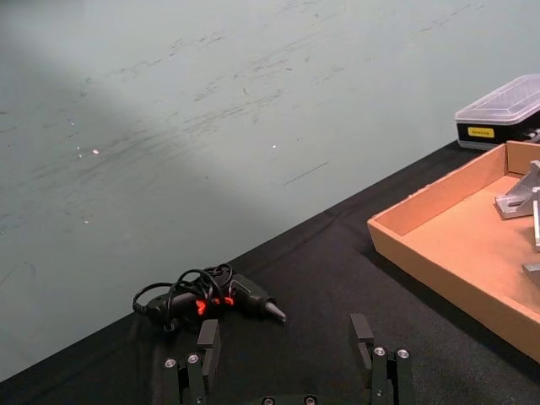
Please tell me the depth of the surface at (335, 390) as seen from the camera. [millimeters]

236 millimeters

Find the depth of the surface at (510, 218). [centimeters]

31.9 centimeters

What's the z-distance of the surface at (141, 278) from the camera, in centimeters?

69.5 centimeters

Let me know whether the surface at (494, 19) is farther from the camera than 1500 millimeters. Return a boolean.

False

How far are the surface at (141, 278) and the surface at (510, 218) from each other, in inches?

25.5 inches

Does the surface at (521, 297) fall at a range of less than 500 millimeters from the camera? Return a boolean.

True

